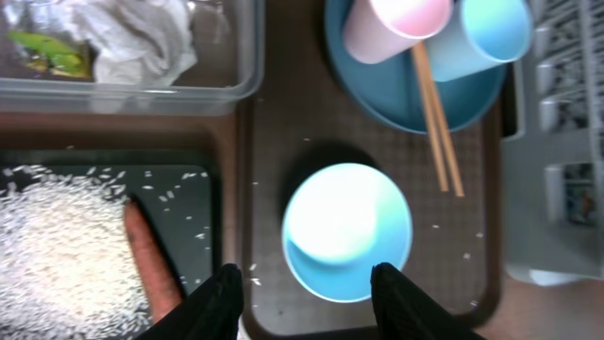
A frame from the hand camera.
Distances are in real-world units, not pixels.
Query: Give me the direct distance from pixel [308, 206] to pixel [75, 35].
Result: 24.3 centimeters
Query: is pixel [382, 56] closer than 22 centimeters to the camera
Write 1 for yes and 0 for no.
Result: 0
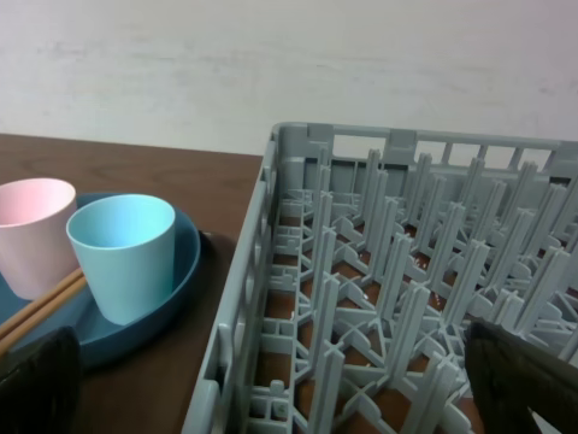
Query: Give me the direct distance from pixel [565, 22] to pixel [414, 275].
Result: 38.2 centimeters
Query: is pixel [401, 162] closer than 30 centimeters to the camera
Write 1 for yes and 0 for no.
Result: 0
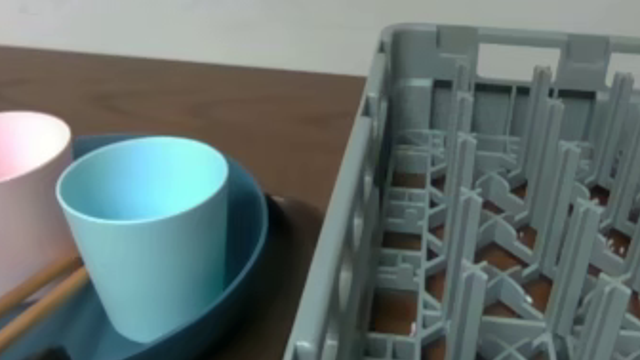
Query: Give me the direct distance from pixel [160, 40] to pixel [172, 199].
Result: 36.5 centimeters
Query: is pixel [336, 336] closer than 41 centimeters to the camera
Write 1 for yes and 0 for no.
Result: 1
